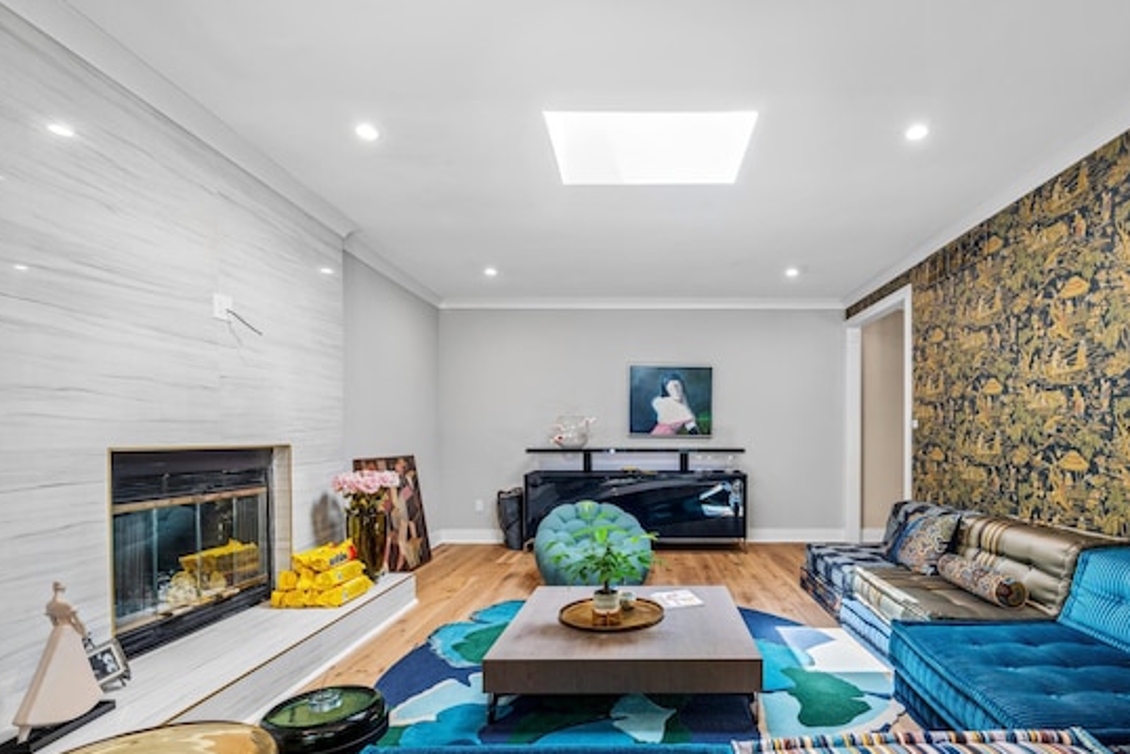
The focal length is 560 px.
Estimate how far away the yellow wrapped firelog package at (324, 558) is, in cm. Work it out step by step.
Edge pixels: (291, 566), (355, 550)
Physical span: about 37.5 cm
Span in pixels = sqrt((355 - 291)^2 + (566 - 550)^2) = 66 px
Distance = focal length * physical span / span in pixels = 560 * 37.5 / 66 = 318.2 cm
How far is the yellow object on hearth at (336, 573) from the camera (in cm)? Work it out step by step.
Edge pixels: (308, 586), (363, 565)
Physical span: about 33.5 cm
Span in pixels = sqrt((363 - 308)^2 + (586 - 565)^2) = 59 px
Distance = focal length * physical span / span in pixels = 560 * 33.5 / 59 = 318.0 cm
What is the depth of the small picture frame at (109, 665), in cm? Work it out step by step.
Edge pixels: (102, 642), (119, 689)
Physical span: about 18.1 cm
Span in pixels = sqrt((119 - 102)^2 + (689 - 642)^2) = 50 px
Distance = focal length * physical span / span in pixels = 560 * 18.1 / 50 = 202.7 cm
